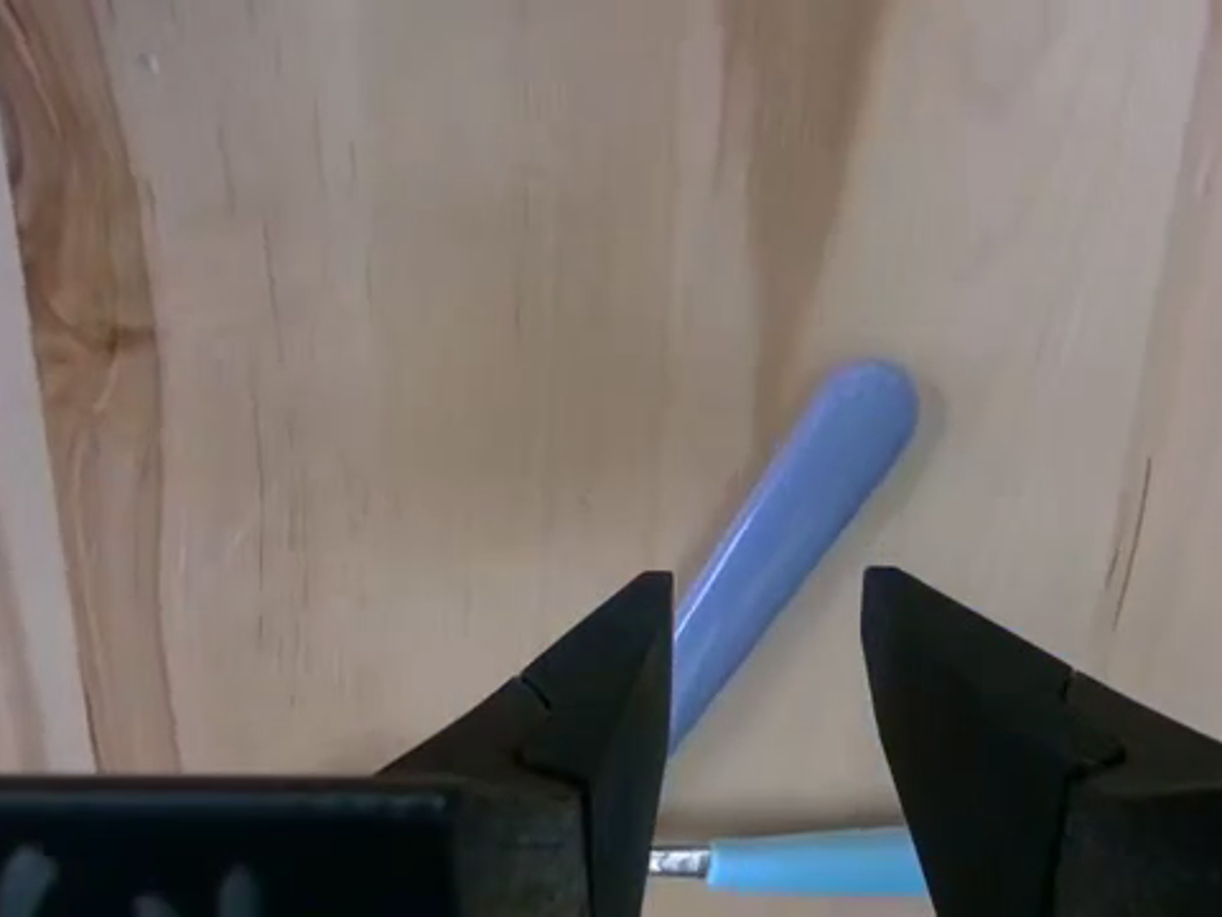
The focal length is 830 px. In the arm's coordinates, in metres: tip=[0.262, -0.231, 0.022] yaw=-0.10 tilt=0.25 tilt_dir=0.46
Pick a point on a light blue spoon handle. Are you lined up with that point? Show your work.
Light blue spoon handle: pixel (793, 497)
Spot straight below the gripper: (722, 539)
Offset right in the image ~ 0.011 m
Offset up in the image ~ 0.007 m
Image right, in the arm's axes = (cos(yaw), sin(yaw)) = (cos(-0.10), sin(-0.10)) = (0.995, -0.100)
Image up, in the arm's axes = (-sin(yaw), cos(yaw)) = (0.100, 0.995)
Move = offset right * image right + offset up * image up = 0.011 * (0.995, -0.100) + 0.007 * (0.100, 0.995) = (0.012, 0.006) m
Target = tip + move = (0.262, -0.231) + (0.012, 0.006) = (0.274, -0.225) m
Distance to move = sqrt(0.012**2 + 0.006**2) = 0.013 m
Lined up (within 0.02 m)? 0.013 < 0.02, so yes
